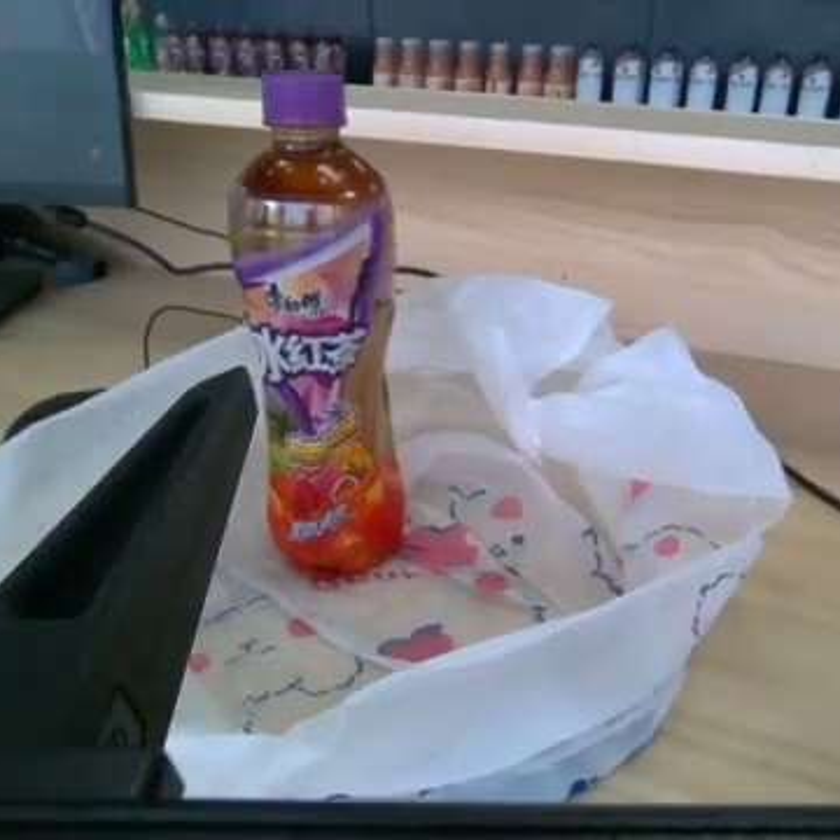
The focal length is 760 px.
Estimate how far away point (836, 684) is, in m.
0.322
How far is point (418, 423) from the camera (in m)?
0.435
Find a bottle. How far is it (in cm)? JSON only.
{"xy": [309, 199], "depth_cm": 27.2}
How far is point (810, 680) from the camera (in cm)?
32.3
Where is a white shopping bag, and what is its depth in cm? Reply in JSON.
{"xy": [460, 675], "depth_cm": 23.9}
